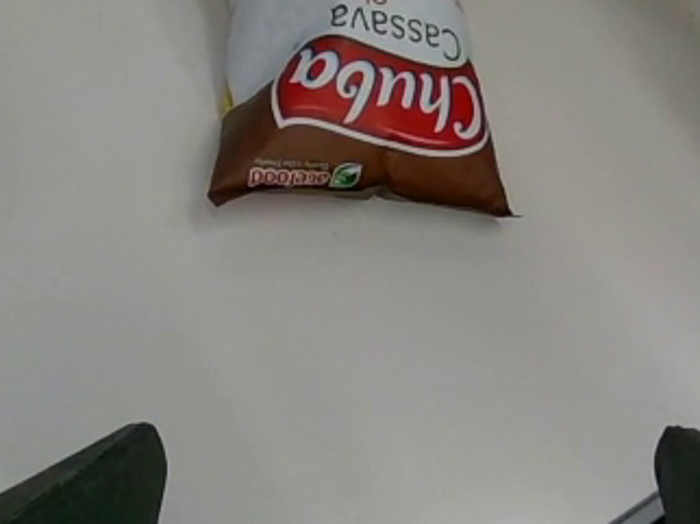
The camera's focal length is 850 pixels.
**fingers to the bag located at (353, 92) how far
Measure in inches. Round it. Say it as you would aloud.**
Thirteen inches

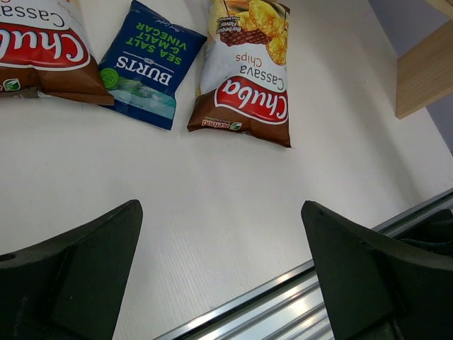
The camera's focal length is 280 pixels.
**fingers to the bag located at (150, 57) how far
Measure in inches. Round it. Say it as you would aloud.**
Thirteen inches

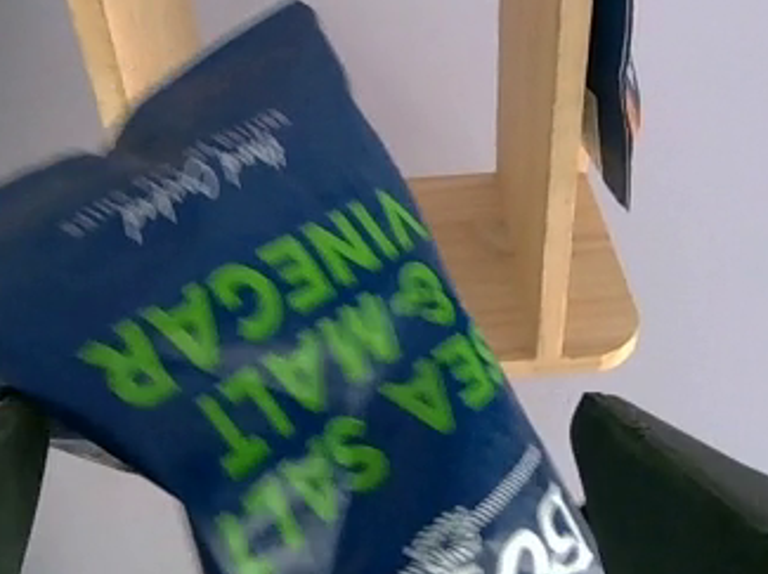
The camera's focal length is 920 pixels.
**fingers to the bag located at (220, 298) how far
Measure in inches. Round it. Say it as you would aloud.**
One inch

